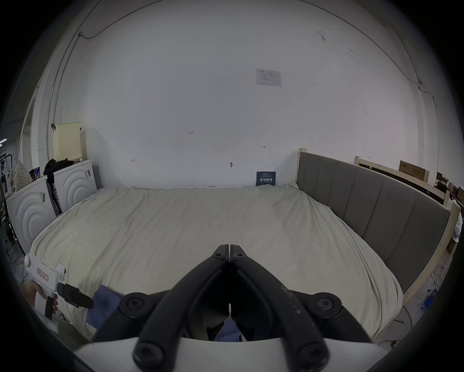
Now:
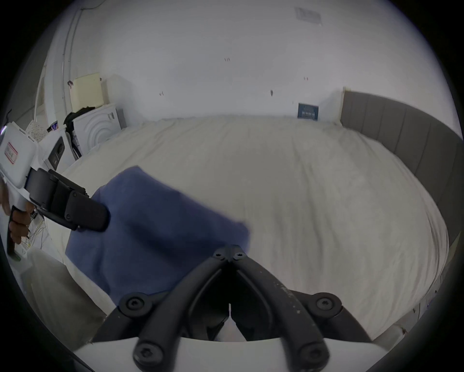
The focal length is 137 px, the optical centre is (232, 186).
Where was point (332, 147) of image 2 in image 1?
[273, 235]
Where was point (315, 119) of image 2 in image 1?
[273, 184]
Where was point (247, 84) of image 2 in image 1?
[209, 157]
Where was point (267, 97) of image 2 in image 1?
[227, 169]
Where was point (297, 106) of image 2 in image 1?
[255, 174]
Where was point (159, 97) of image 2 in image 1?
[130, 163]
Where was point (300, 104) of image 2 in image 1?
[258, 172]
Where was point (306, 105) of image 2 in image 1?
[264, 172]
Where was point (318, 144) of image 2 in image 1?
[259, 234]
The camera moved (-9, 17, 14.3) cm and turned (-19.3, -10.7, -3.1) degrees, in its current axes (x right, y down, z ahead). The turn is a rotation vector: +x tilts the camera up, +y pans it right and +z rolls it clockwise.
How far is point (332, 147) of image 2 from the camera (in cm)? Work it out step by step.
Match in image 1: (273, 235)
Lens distortion: too large to triangulate
Depth by eye ≈ 39.1 cm
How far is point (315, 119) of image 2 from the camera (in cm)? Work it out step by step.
Match in image 1: (273, 184)
Lens distortion: too large to triangulate
Depth by eye ≈ 92.5 cm
